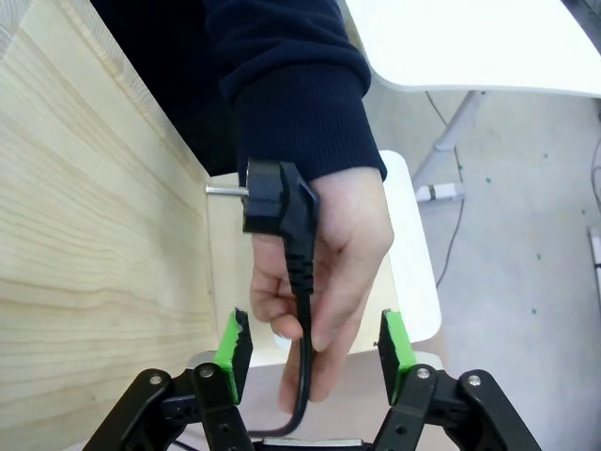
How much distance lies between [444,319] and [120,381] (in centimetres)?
127.7

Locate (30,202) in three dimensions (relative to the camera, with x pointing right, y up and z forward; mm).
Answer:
(-97, 11, 94)

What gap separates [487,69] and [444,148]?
0.436 metres

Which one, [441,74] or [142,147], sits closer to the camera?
[142,147]

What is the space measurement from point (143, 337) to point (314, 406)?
0.239m

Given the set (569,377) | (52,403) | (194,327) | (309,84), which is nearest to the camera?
(52,403)

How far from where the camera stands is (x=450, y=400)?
8.8 centimetres

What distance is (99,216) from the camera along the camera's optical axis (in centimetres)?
14.2

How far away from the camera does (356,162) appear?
0.174m

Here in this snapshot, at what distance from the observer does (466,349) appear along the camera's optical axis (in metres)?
1.172

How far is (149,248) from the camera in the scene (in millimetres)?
195

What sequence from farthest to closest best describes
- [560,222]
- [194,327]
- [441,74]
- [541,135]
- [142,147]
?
[541,135], [560,222], [441,74], [194,327], [142,147]

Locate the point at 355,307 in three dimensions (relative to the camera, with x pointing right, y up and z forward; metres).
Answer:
(0.029, -0.039, 0.177)

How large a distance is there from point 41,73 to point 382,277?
0.304 m

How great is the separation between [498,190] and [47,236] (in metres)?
1.575

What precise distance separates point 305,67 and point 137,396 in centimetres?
17.8

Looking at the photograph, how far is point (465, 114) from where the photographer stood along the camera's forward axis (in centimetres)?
70.2

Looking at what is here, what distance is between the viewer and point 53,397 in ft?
0.283

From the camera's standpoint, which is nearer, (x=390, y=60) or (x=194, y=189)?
(x=194, y=189)

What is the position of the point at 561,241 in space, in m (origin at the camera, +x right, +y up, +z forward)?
(1.212, -0.039, 1.255)

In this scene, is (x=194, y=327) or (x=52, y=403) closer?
(x=52, y=403)

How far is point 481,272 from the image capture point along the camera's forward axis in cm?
124.4

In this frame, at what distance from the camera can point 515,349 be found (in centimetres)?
115.4
